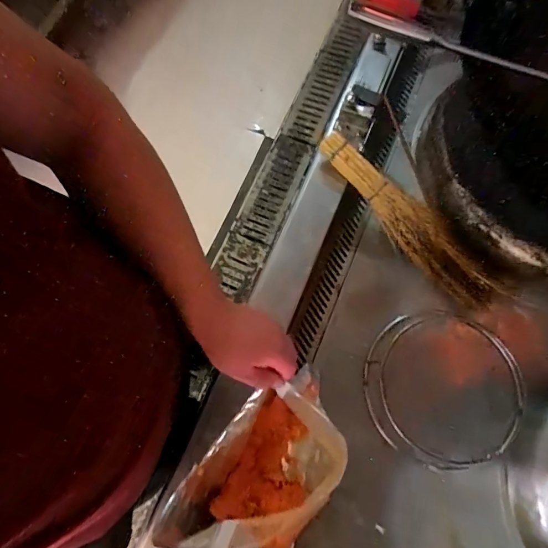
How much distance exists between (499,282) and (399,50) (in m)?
0.450

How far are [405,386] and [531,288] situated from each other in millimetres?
250

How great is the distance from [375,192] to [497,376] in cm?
35.5

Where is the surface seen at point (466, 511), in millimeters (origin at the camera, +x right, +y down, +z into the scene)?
(281, 347, 549)

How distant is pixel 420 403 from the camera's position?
0.622 m

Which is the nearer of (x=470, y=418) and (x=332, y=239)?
(x=470, y=418)

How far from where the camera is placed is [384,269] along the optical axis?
0.666 metres

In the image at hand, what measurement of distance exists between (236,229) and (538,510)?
45.28 inches

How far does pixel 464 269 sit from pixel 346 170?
258mm

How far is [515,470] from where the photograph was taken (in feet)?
1.776

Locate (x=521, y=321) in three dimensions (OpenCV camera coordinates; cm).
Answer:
(39.1, 7.5, 59.2)

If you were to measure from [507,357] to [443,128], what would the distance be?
421 millimetres

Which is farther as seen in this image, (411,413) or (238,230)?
(238,230)

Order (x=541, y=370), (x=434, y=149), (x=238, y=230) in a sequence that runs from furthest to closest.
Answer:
(x=238, y=230)
(x=434, y=149)
(x=541, y=370)

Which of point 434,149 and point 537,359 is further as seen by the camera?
point 434,149

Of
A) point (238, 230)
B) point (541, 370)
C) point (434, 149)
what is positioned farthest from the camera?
point (238, 230)

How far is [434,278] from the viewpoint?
2.106ft

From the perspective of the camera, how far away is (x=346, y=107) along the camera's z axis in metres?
0.667

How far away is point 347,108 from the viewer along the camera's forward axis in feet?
2.190

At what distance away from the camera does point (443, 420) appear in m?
0.604

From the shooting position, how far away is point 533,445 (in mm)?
544

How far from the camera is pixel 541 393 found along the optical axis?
0.565 meters

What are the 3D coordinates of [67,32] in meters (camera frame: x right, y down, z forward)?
(-0.554, -0.648, 1.009)
